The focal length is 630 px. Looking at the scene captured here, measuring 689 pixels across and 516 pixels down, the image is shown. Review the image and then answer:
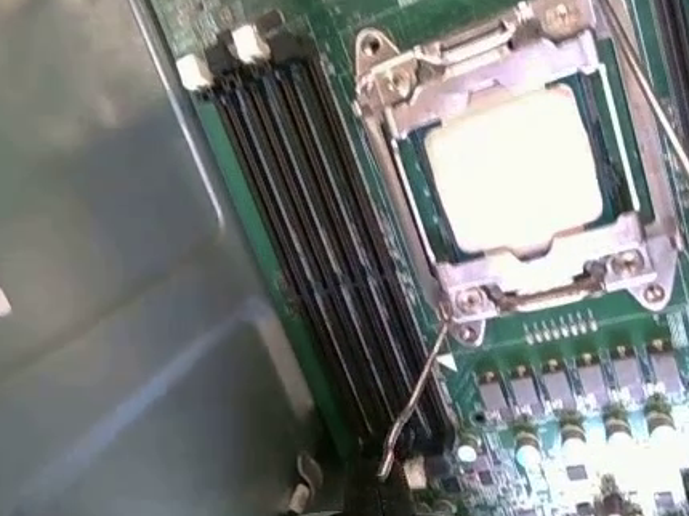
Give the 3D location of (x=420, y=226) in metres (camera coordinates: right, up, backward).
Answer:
(0.023, 0.009, -0.196)

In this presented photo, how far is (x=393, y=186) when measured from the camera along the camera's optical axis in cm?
20.0

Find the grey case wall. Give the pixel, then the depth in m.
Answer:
[50, 361], 0.134 m

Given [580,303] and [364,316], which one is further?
[364,316]

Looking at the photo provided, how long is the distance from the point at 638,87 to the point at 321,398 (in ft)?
0.470

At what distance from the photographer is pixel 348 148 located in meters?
0.197

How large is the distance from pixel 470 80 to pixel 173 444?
127 mm

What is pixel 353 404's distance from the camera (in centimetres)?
22.7

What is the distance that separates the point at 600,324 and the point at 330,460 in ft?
0.352

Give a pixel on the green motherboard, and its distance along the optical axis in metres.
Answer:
(577, 390), 0.201 metres

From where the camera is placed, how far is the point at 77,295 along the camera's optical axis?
14.6 centimetres

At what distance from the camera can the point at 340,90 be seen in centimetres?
19.5

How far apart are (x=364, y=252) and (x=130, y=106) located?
84 mm

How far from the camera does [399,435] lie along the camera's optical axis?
222 millimetres

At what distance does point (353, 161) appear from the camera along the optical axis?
19.8 centimetres

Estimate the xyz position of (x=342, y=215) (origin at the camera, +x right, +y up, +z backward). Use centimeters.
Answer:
(-0.1, 1.3, -20.6)

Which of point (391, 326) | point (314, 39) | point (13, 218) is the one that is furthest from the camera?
point (391, 326)

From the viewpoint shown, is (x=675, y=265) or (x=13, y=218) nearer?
(x=13, y=218)

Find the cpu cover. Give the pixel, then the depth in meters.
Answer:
[531, 274], 0.189 meters

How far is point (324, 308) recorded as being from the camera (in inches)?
8.62

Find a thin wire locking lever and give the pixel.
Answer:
[419,383]
